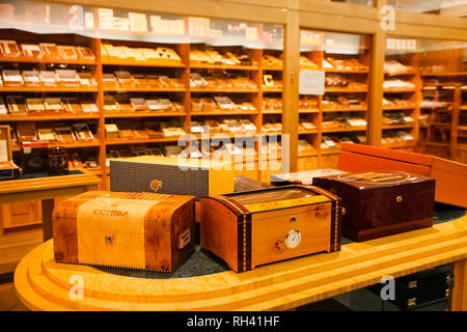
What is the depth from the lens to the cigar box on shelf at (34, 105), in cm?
412.5
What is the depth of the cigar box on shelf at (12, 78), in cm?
399.0
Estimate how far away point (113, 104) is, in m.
4.359
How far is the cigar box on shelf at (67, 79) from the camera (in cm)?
419.1
